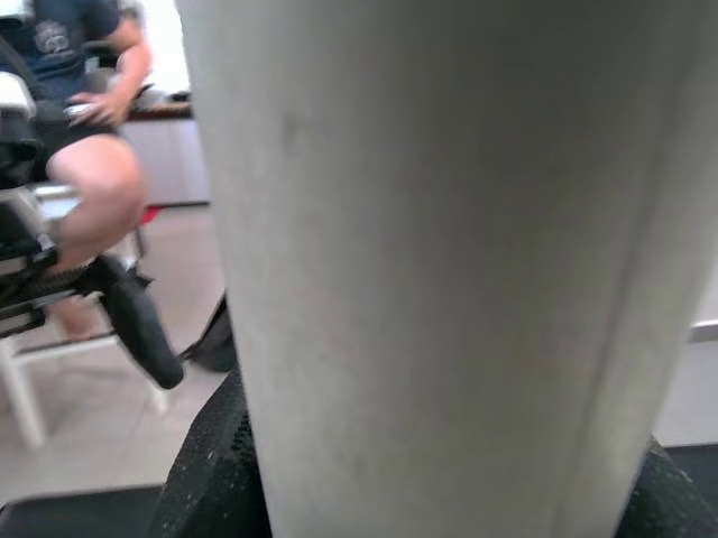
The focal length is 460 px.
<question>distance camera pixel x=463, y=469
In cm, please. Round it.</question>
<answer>6 cm</answer>
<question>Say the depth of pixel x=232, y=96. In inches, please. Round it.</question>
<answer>2 in</answer>
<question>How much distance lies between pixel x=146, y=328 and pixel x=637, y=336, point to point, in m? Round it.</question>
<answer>0.22 m</answer>
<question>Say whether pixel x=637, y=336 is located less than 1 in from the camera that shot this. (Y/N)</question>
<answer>N</answer>
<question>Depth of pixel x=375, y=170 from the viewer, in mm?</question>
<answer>45 mm</answer>
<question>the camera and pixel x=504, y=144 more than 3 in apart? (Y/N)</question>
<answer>N</answer>
